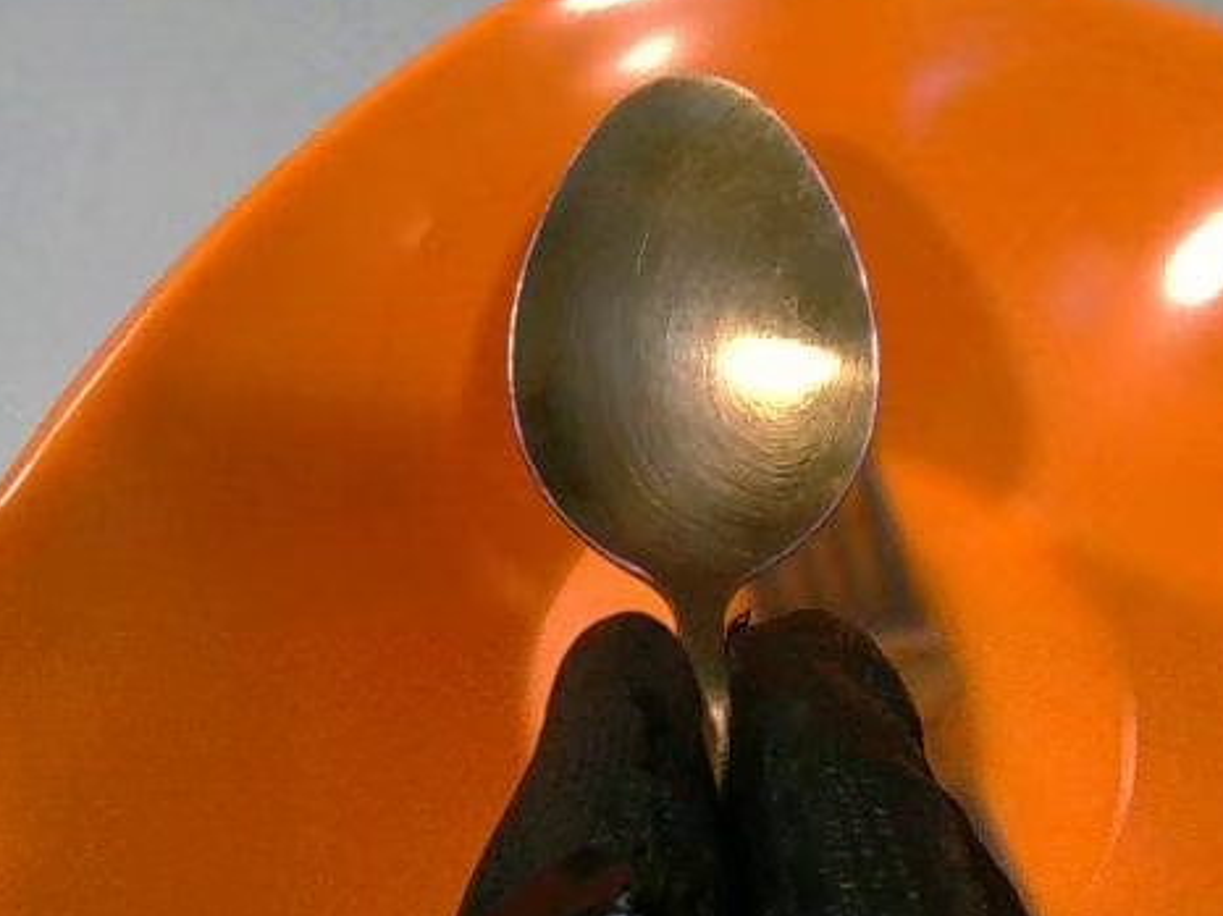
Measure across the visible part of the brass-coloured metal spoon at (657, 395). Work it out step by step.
True span ≈ 4.1 cm
Opposite edges: (512, 329), (848, 483)
Span in the image = √((848 - 512)² + (483 - 329)²) = 370 px
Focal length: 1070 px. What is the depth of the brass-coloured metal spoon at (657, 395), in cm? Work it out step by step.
Depth = focal length × true span / span in the image = 1070 × 4.1 / 370 = 11.9 cm
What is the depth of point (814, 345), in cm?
11.9
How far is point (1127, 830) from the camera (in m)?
0.155
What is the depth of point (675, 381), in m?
0.119
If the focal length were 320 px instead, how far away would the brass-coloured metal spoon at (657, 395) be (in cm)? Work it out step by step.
Depth = focal length × true span / span in the image = 320 × 4.1 / 370 = 3.5 cm
